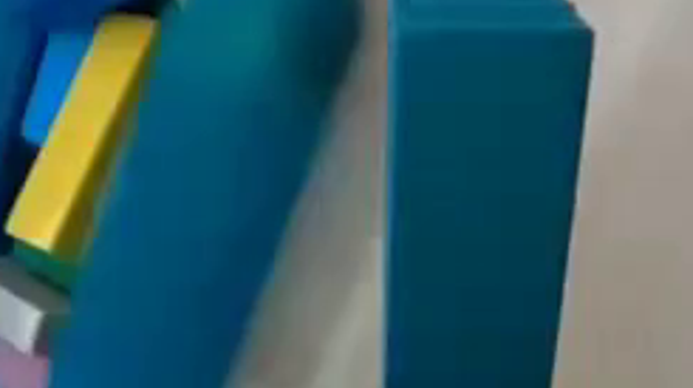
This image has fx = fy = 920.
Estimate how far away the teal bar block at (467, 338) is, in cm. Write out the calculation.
Real size ~ 1.3 cm
Endpoints: (384, 337), (554, 341)
Apparent size = sqrt((554 - 384)**2 + (341 - 337)**2) = 170 px
Distance = focal length * real size / apparent size = 920 * 1.3 / 170 = 7.0 cm
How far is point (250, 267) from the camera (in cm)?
25.7
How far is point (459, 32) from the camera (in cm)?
6.3
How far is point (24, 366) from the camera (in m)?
0.30
